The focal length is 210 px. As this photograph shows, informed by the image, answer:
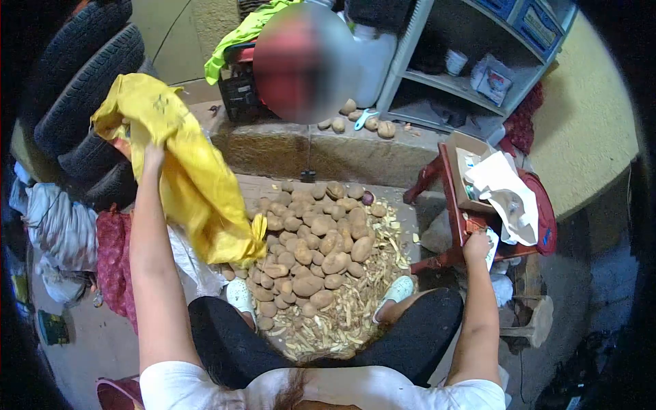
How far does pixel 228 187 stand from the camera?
0.513 metres

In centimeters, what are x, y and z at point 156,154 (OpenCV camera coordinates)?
(-35.6, -11.4, 32.7)

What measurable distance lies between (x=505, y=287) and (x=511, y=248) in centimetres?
50.2

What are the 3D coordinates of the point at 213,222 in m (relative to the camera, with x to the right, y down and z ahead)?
(-0.388, 0.048, 0.655)

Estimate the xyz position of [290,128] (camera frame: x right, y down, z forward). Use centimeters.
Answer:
(-12.6, -29.3, 72.8)

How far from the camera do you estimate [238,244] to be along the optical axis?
636mm

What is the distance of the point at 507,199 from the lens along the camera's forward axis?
0.506 m

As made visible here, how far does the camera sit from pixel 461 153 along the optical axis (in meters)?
0.653

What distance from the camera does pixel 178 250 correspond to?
631mm

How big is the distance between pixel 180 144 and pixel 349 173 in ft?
2.437

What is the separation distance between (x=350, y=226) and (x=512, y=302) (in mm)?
1242

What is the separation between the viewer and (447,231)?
0.877m

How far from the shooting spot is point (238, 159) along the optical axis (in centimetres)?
85.6

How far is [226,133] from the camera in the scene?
28.26 inches

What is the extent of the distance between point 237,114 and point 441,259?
2.985 ft

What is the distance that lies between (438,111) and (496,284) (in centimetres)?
104.4

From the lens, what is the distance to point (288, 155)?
852 millimetres
